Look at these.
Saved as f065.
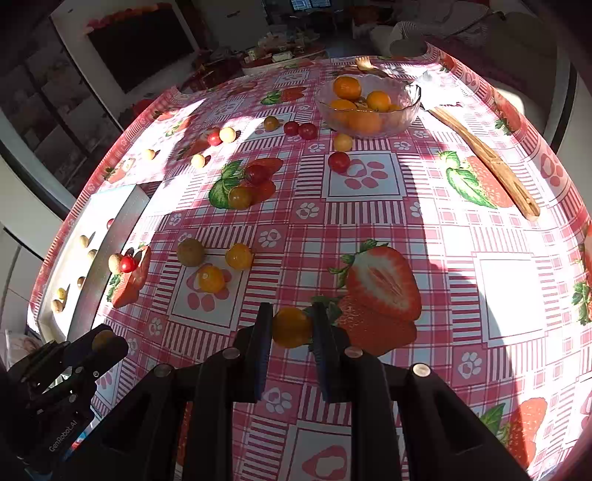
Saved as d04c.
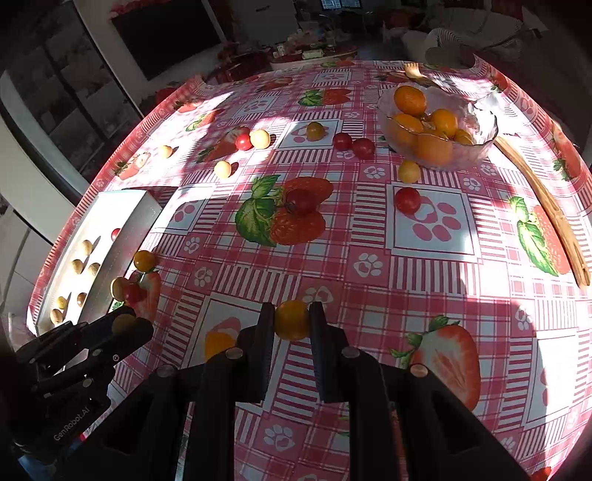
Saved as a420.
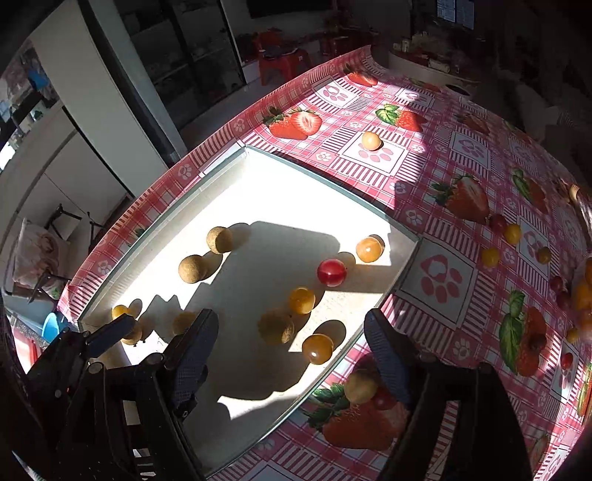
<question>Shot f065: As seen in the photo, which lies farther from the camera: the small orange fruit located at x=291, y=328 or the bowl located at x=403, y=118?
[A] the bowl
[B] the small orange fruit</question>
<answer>[A]</answer>
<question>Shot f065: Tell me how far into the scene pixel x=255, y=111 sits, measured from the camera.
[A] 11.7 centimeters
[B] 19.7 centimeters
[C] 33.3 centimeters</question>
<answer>[C]</answer>
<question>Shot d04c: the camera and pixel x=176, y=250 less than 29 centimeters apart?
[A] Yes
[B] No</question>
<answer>[A]</answer>
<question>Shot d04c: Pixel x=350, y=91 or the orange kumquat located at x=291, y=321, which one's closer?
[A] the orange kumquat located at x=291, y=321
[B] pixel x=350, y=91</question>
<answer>[A]</answer>
